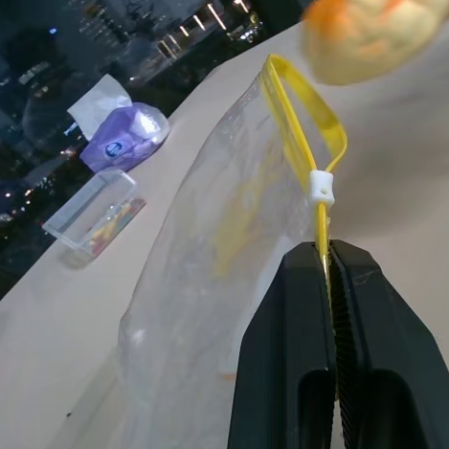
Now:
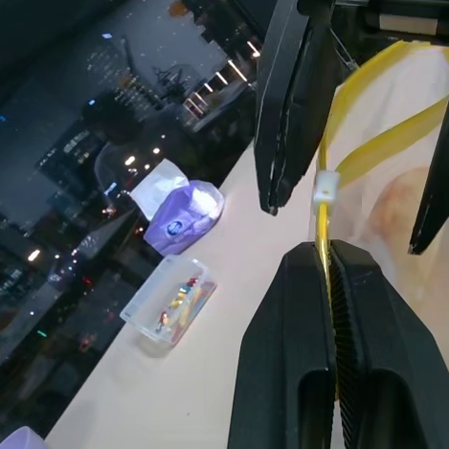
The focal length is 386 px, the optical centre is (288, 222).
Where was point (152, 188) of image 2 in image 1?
[93, 106]
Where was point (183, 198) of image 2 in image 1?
[124, 119]
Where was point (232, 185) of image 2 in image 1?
[180, 114]
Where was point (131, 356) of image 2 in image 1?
[54, 268]
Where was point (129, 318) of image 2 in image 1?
[55, 231]
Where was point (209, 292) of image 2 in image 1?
[137, 209]
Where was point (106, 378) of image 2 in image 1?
[28, 291]
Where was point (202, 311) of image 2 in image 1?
[127, 225]
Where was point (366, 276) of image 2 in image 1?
on the gripper
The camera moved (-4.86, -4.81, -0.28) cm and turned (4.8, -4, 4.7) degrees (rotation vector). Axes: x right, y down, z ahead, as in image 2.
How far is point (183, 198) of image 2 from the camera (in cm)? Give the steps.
Same point in image 1: (124, 119)
Lens distortion: small
Without the rotation = (124, 119) rotated by (-4.8, 4, -4.7) degrees = (151, 167)
Disparity in x = 151 - 183 = -32 px
Pixels from centre = 151 - 288 = -137 px
Depth = (focal length * move right - pixels from centre * move ahead) / disparity = (386 * (-4.86) - (-137) * (-0.28)) / (-32) = (-1875.96 - 38.36) / (-32) = -1914.32 / (-32) = 59.8 cm
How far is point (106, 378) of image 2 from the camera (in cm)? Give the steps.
Same point in image 1: (28, 291)
Lens distortion: too large to triangulate
Estimated depth: about 48.8 cm
